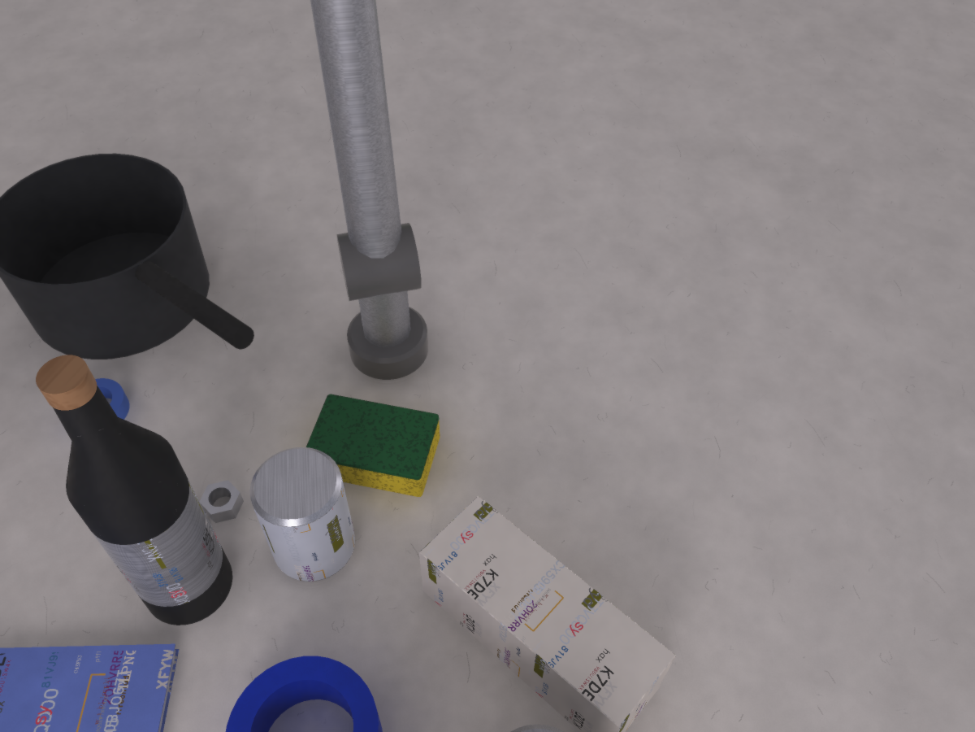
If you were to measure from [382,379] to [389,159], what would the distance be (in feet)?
0.816

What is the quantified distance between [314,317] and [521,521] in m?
0.335

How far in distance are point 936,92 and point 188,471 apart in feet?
3.698

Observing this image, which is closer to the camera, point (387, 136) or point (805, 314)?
point (387, 136)

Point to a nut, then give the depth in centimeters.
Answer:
(218, 493), 80.9 centimeters

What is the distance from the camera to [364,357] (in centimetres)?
88.2

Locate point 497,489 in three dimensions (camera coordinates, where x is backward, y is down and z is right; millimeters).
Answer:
(-826, 117, 10)

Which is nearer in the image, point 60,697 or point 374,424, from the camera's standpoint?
point 60,697

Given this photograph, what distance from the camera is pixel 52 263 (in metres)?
0.992

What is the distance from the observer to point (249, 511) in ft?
2.650

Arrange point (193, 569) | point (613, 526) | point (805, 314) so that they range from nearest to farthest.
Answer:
point (193, 569)
point (613, 526)
point (805, 314)

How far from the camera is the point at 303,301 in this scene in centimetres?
97.2

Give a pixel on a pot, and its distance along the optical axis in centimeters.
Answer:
(104,238), 102.4 centimeters

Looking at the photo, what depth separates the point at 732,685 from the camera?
28.13 inches

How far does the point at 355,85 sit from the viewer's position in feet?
2.238

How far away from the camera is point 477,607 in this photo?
68.2 cm

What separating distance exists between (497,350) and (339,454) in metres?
0.219

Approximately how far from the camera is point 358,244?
785 millimetres

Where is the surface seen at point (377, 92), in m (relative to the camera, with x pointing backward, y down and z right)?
(-0.696, -0.220, -0.088)
